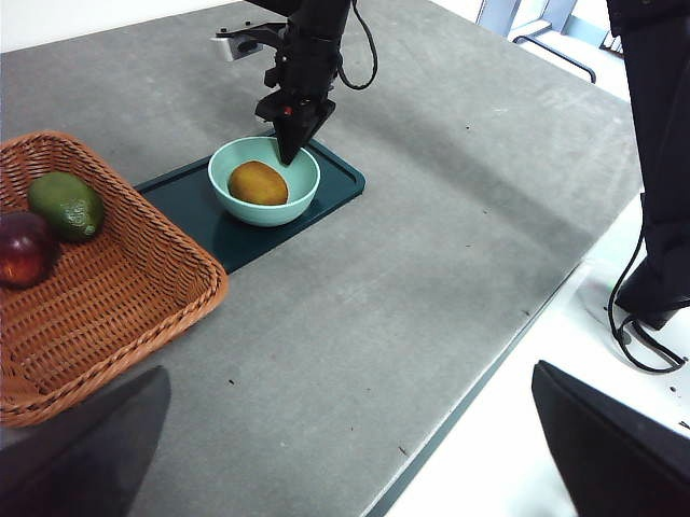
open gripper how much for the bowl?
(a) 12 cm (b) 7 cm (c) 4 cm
(a)

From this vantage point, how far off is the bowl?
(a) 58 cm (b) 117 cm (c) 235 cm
(a)

